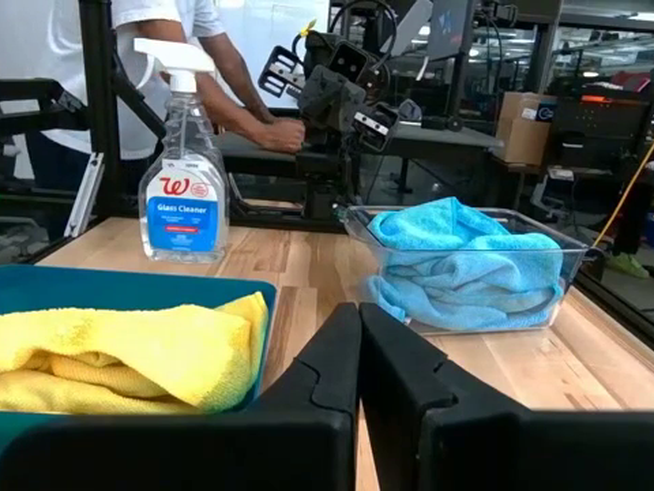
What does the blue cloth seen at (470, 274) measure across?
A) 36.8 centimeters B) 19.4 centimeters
B
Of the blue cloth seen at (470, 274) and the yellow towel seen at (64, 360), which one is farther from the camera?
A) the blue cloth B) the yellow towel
A
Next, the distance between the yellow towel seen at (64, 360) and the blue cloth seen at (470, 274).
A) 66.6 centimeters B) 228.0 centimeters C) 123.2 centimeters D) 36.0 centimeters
D
